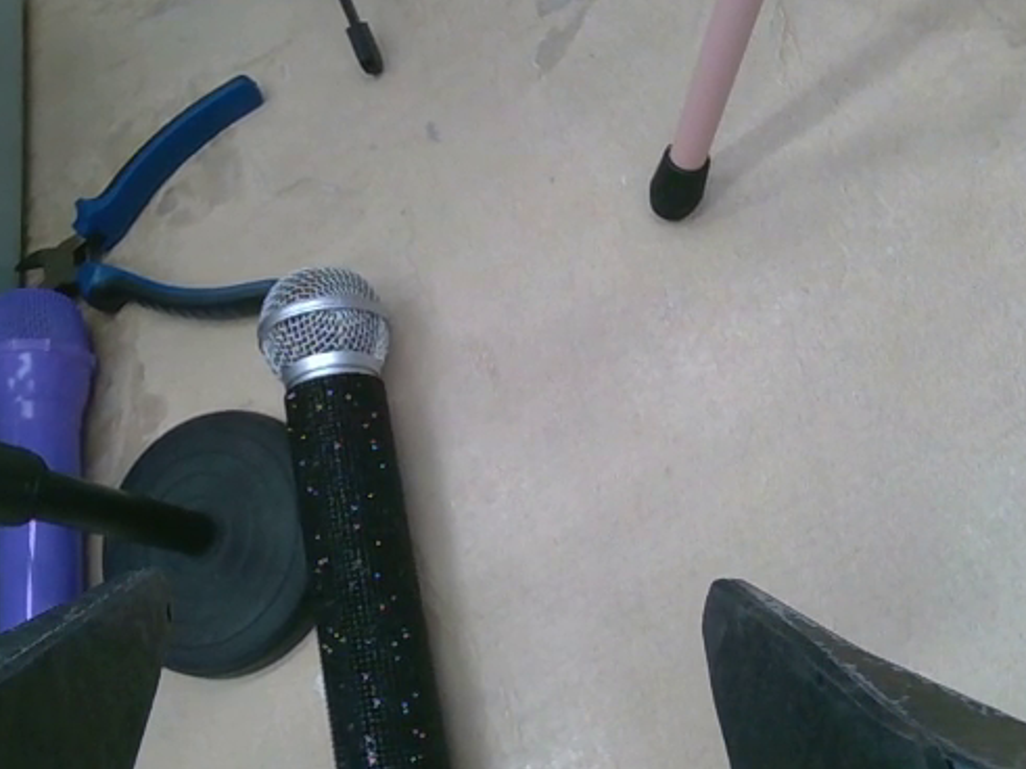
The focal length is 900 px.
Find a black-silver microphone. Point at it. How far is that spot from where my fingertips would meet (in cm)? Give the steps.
Where the fingertips would meet: at (434, 592), depth: about 14.8 cm
Black-silver microphone: at (322, 322), depth: about 33.2 cm
Forward = object depth - fingertip depth = 33.2 - 14.8 = 18.4 cm
Right of the fingertips: about -5.0 cm
Down from the fingertips: about -6.9 cm
Distance = sqrt(forward^2 + right^2 + down^2) = sqrt(18.4^2 + (-5.0)^2 + (-6.9)^2) = 20.3 cm
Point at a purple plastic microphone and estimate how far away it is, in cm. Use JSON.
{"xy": [34, 356], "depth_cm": 38.3}
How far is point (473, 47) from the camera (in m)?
0.398
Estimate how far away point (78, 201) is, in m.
0.427
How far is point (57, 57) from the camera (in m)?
0.492
